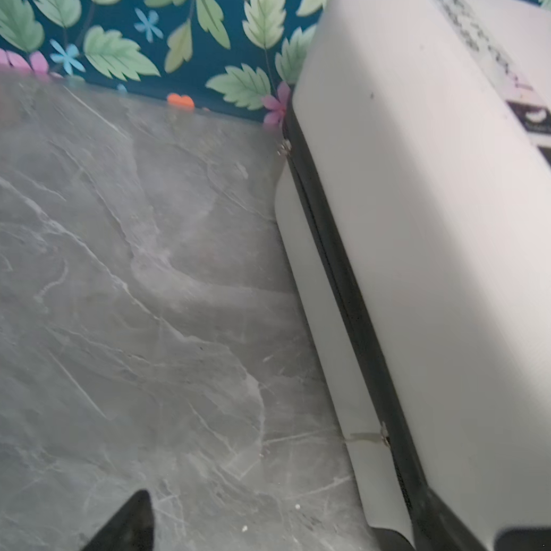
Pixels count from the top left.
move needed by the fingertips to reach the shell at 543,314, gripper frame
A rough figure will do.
The fingertips will meet the shell at 543,314 after a gripper-frame move of 84 mm right, 33 mm up and 40 mm forward.

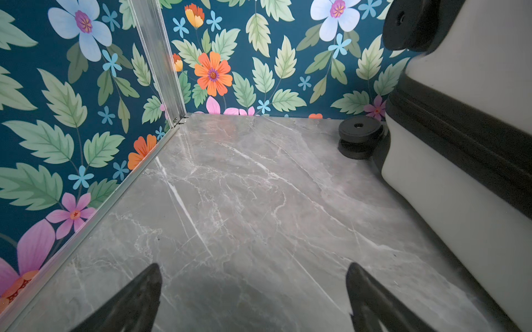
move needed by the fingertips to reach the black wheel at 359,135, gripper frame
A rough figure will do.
The fingertips will meet the black wheel at 359,135 after a gripper-frame move of 162 mm right, 1 mm up and 212 mm forward.

